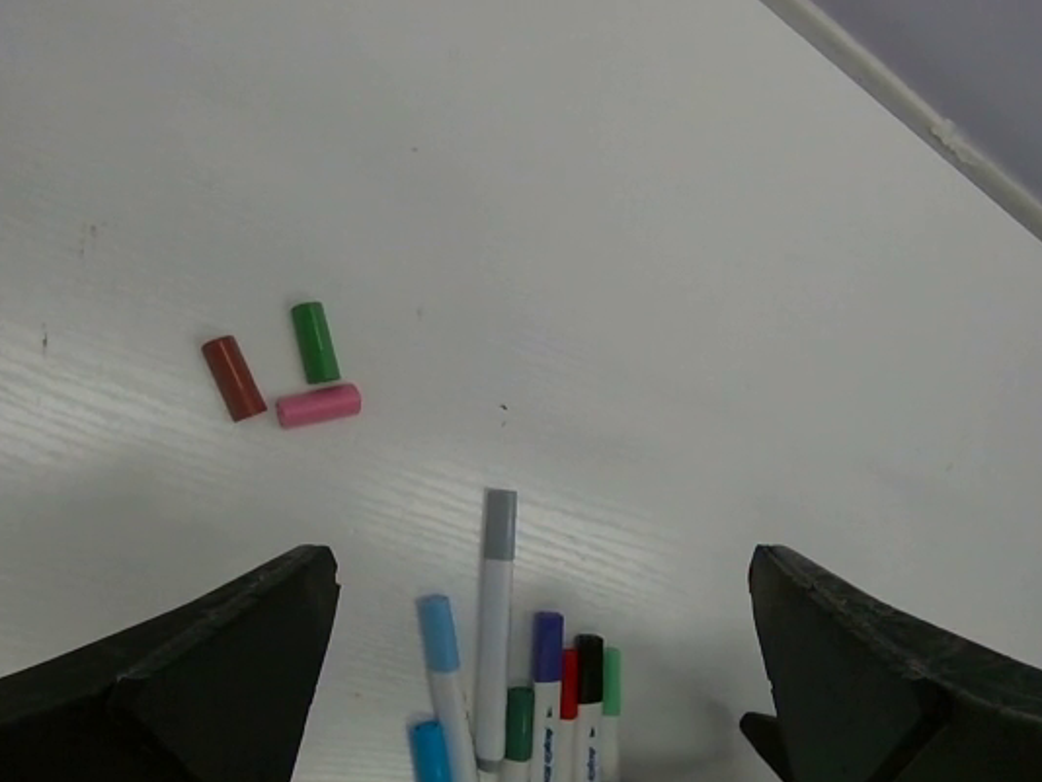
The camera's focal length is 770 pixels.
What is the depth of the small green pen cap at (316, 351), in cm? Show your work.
Physical size ≈ 3.0 cm
Endpoints: (304, 302), (324, 380)
Apparent size = √((324 − 304)² + (380 − 302)²) = 81 px
Depth = focal length × physical size ÷ apparent size = 770 × 3.0 ÷ 81 = 28.5 cm
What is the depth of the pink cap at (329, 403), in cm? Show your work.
Physical size ≈ 3.1 cm
Endpoints: (277, 415), (359, 397)
Apparent size = √((359 − 277)² + (415 − 397)²) = 84 px
Depth = focal length × physical size ÷ apparent size = 770 × 3.1 ÷ 84 = 28.4 cm
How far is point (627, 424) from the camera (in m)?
0.369
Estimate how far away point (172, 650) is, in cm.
9.2
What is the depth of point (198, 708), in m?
0.097
